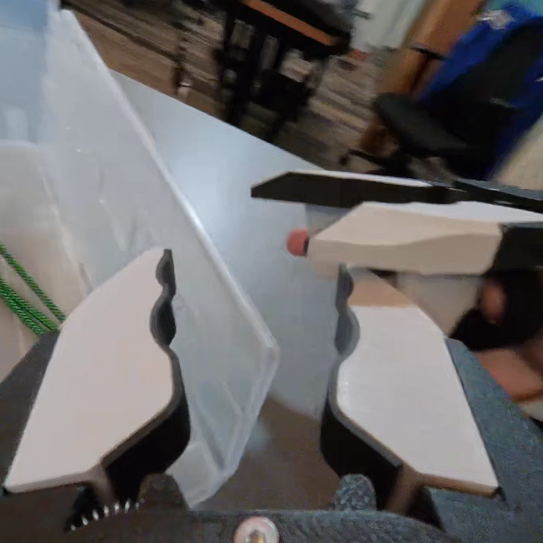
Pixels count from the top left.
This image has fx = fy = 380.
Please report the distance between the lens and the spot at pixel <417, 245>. About 10.9 cm
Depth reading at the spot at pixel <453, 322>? About 14.1 cm
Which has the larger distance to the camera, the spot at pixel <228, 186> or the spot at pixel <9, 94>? The spot at pixel <228, 186>
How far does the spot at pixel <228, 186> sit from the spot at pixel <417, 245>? About 26.2 cm
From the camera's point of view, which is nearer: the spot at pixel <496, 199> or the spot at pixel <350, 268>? The spot at pixel <350, 268>
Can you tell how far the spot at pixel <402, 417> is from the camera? About 7.0 cm
